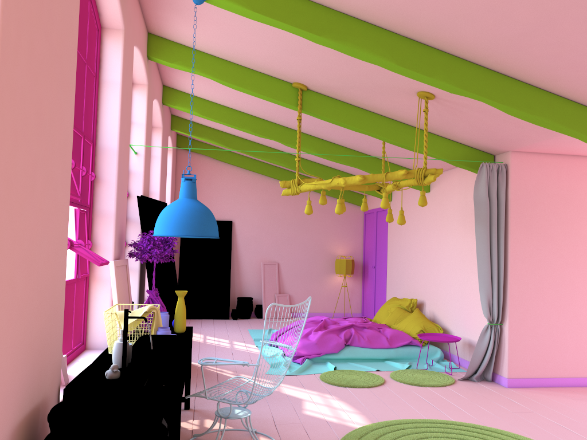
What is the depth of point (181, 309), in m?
4.688
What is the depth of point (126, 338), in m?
3.272
